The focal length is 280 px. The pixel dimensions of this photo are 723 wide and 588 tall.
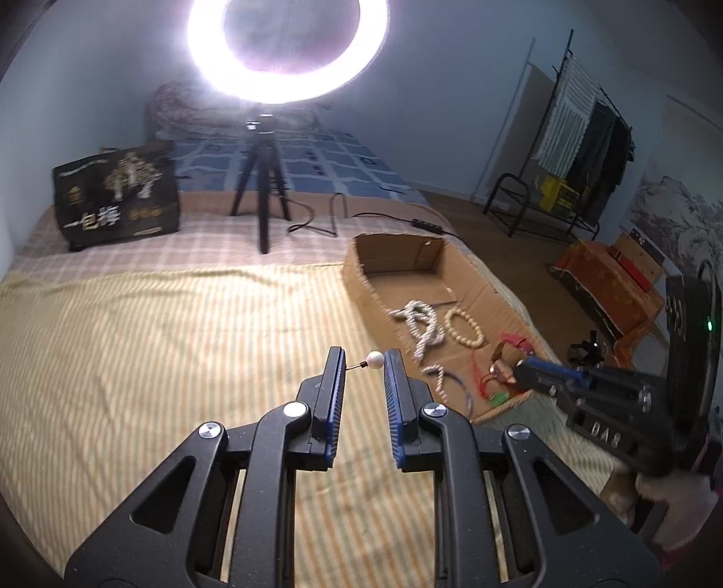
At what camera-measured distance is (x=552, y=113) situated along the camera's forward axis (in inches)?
49.15

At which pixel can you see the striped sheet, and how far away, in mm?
[157,343], 228 mm

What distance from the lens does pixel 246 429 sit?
0.234 ft

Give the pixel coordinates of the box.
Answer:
[362, 270]

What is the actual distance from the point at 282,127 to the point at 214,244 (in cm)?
82.8

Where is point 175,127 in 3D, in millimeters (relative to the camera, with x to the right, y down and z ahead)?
(-725, -612, 767)

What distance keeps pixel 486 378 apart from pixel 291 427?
0.29 m

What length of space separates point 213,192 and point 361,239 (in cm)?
35.7

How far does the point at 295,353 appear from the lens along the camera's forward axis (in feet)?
0.89

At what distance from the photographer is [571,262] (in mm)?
1314

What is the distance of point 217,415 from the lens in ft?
0.65

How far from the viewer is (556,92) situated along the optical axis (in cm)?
115.8

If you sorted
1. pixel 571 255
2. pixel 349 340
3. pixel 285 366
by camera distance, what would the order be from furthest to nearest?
1. pixel 571 255
2. pixel 349 340
3. pixel 285 366

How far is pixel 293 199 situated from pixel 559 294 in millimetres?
1471

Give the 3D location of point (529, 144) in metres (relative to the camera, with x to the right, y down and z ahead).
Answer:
(1.402, -1.178, 1.815)

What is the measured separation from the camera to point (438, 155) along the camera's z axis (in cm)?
176.7

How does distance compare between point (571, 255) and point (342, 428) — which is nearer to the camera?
point (342, 428)

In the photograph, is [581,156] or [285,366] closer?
[285,366]

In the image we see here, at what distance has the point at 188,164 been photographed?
61.5 centimetres
